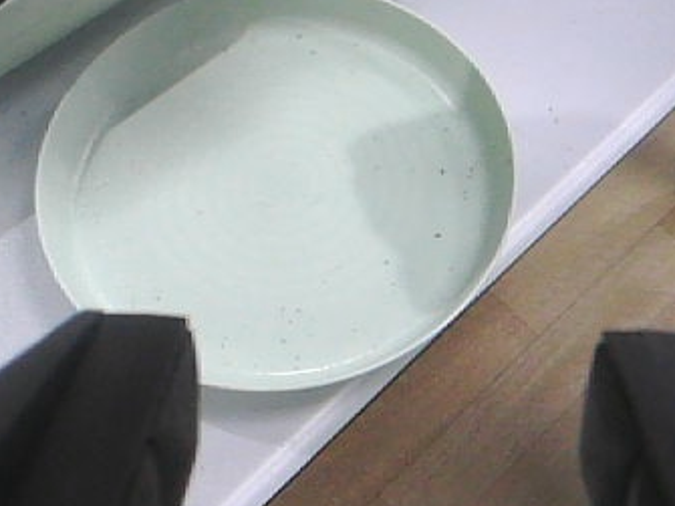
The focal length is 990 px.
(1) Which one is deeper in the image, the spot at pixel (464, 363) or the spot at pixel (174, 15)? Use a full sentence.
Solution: When the spot at pixel (174, 15) and the spot at pixel (464, 363) are compared by camera distance, the farther is the spot at pixel (464, 363).
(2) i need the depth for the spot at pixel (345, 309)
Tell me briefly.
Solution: The spot at pixel (345, 309) sits 37.4 centimeters from the camera.
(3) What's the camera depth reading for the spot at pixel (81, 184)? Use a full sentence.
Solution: The z-distance from the camera to the spot at pixel (81, 184) is 40.0 centimeters.
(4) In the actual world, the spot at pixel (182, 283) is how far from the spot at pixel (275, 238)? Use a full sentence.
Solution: The distance separating the spot at pixel (182, 283) and the spot at pixel (275, 238) is roughly 3.9 centimeters.
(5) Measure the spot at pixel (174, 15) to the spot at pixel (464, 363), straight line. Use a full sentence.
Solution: The actual distance between the spot at pixel (174, 15) and the spot at pixel (464, 363) is close to 82.2 centimeters.
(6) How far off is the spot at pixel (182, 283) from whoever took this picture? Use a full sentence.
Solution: The distance from the camera to the spot at pixel (182, 283) is 38.2 centimeters.
